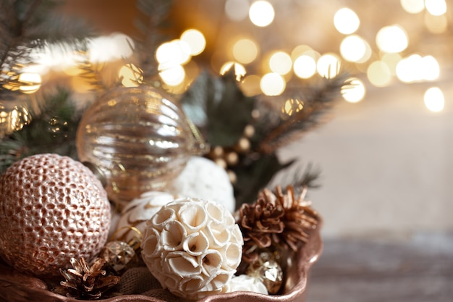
Operator: Compare the brown pine cone located at column 276, row 222 with the fir branch located at column 299, row 118: which one is closer to the camera?
Robot: the brown pine cone
Operator: Of the glass ball ornament located at column 137, row 140 and the white textured ball ornament located at column 192, row 248, which sits deeper in the scene?
Robot: the glass ball ornament
Operator: Give me the direct distance from the brown pine cone located at column 276, row 222 to the white textured ball ornament located at column 192, row 248. (Unit: centimeters)
Robot: 6.8 cm
